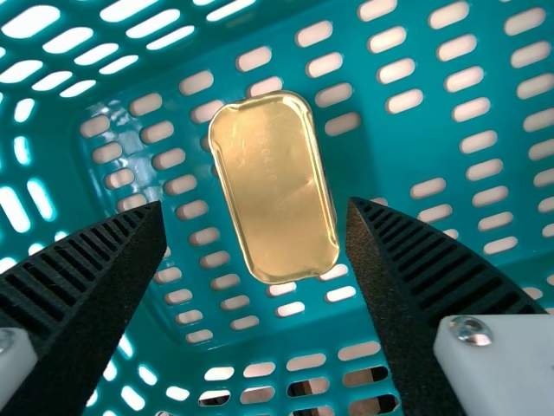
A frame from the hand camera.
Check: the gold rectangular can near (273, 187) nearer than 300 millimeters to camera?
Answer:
yes
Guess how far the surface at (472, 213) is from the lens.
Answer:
about 213 millimeters
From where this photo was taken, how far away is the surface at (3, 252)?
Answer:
about 175 millimeters
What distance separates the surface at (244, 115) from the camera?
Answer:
about 158 millimeters
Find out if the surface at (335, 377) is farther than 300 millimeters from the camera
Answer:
no
